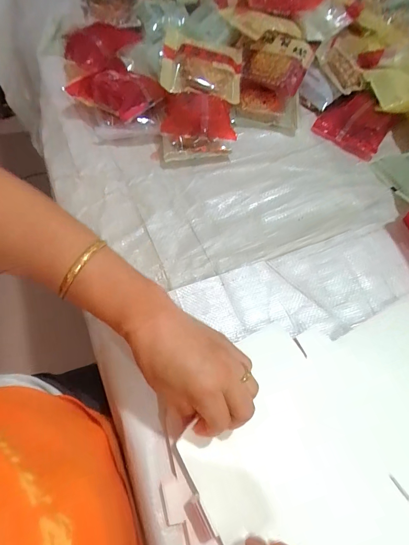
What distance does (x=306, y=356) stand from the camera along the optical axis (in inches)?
14.94

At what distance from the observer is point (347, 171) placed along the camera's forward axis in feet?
1.694

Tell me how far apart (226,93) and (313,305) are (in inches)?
13.71

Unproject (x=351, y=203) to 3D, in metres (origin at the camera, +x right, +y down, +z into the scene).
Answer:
(0.211, -0.099, 0.487)

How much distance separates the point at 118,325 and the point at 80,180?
0.306 metres

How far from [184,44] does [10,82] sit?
1.842ft

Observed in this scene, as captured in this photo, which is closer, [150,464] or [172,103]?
[150,464]

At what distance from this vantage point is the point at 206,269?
43.9cm

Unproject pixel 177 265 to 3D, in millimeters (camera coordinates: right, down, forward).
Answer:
(-36, -9, 442)

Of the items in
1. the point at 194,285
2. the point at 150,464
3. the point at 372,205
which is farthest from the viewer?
the point at 372,205

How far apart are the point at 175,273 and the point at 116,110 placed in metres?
0.273

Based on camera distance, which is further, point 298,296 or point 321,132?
point 321,132

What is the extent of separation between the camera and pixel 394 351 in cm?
39.0

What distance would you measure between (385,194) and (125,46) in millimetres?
466

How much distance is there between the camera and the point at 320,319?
41.0cm

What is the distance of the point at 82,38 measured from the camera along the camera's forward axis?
22.35 inches

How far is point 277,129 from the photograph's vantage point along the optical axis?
54.5 cm

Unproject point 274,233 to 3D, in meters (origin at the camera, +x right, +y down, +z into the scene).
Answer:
(0.095, -0.053, 0.462)

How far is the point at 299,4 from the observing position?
0.528 m

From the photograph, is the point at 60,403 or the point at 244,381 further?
the point at 60,403

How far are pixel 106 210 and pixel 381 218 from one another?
38.8 cm

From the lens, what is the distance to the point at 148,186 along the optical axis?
502 millimetres

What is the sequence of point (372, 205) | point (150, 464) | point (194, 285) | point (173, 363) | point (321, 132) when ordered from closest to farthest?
point (173, 363), point (150, 464), point (194, 285), point (372, 205), point (321, 132)
